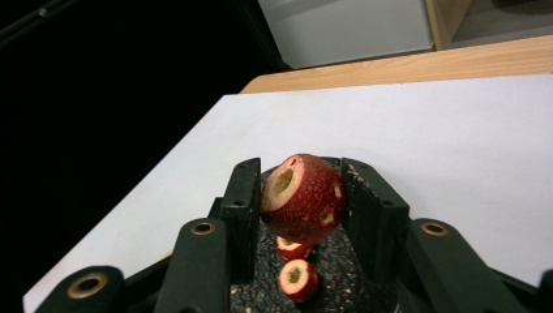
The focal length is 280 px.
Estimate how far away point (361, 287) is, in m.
0.19
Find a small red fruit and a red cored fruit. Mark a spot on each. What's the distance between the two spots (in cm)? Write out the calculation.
Small red fruit: pixel (298, 277), depth ≈ 21.0 cm
Red cored fruit: pixel (304, 192), depth ≈ 8.8 cm
Offset in the image plane ≈ 7.9 cm
Depth offset = 21.0 − 8.8 = 12.2 cm
Distance = √(offset in the image plane² + depth offset²) = √(7.9² + 12.2²) = 14.5 cm
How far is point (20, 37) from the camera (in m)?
0.74
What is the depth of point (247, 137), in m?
0.45
